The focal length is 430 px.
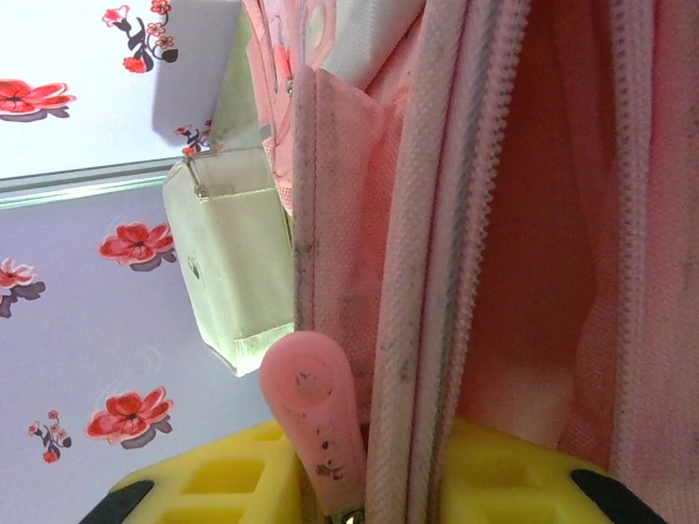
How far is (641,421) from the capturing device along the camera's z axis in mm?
91

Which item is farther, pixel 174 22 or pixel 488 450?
pixel 174 22

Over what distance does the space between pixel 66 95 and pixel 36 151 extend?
0.138 meters

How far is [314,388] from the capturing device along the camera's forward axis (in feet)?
0.218

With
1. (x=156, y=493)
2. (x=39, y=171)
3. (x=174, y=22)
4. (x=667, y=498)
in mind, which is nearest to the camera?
(x=156, y=493)

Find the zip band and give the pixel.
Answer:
(437, 273)

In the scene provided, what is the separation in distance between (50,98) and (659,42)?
0.618 metres

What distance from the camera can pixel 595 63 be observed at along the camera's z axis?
0.083 meters

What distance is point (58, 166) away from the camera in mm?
643

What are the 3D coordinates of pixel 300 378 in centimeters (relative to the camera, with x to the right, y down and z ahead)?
(-0.8, 1.8, 6.6)

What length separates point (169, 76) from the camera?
533mm

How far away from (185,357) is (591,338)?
0.699 m

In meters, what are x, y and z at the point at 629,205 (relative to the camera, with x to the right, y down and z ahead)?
(0.055, -0.011, 0.083)

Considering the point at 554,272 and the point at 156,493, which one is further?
the point at 554,272

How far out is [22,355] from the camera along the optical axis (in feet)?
2.003

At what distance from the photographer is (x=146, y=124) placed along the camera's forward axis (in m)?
0.617

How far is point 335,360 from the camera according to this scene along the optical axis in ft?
0.219

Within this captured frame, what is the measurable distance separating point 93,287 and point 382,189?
71.7 centimetres
